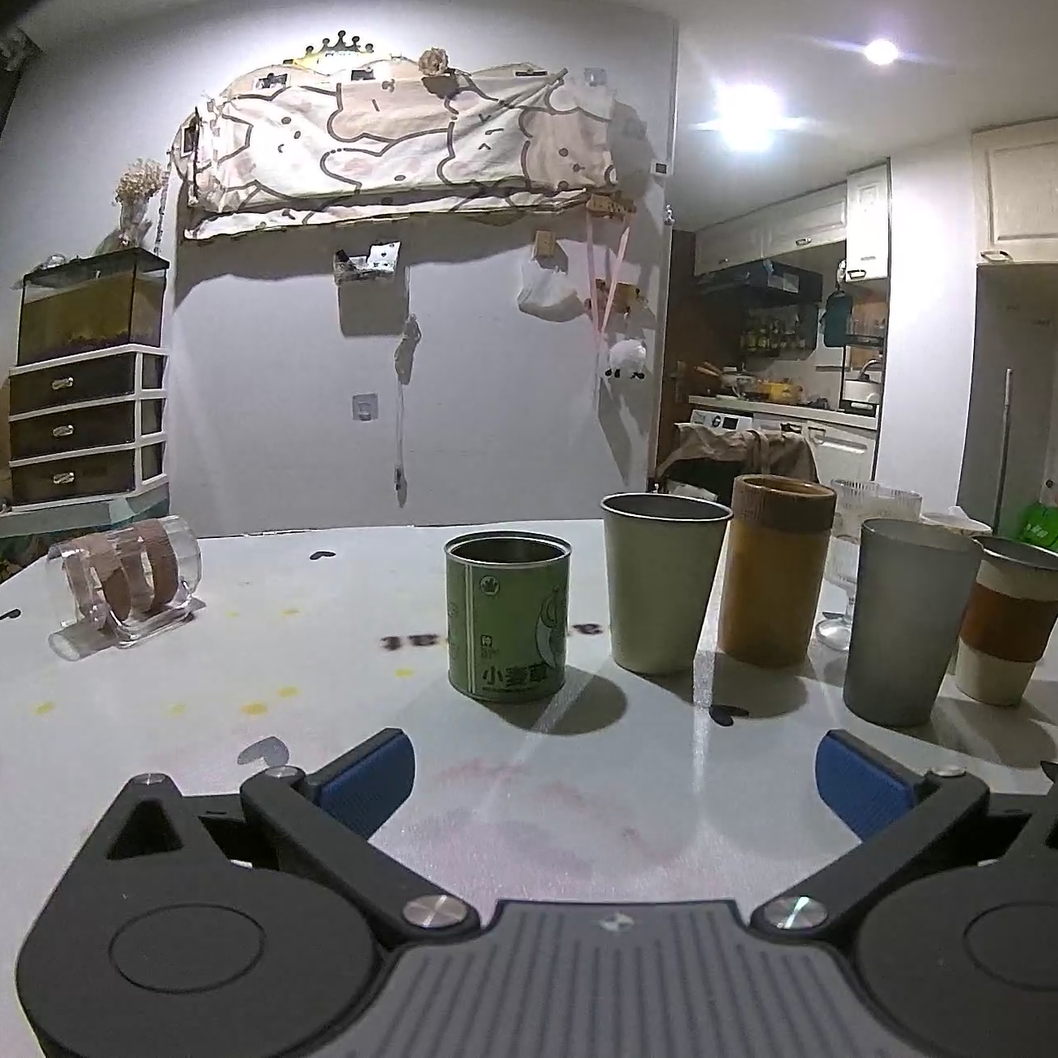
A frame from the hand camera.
- If the grey metal cup @ <917, 573> tows the beige metal cup @ <664, 540> behind it, which way is the pair heading in the image, left or right? Format: JSON
- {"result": "right"}
- Scanning the photo from the right edge inward, does the grey metal cup @ <917, 573> show up earlier than the beige metal cup @ <664, 540>? Format: JSON
- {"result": "yes"}
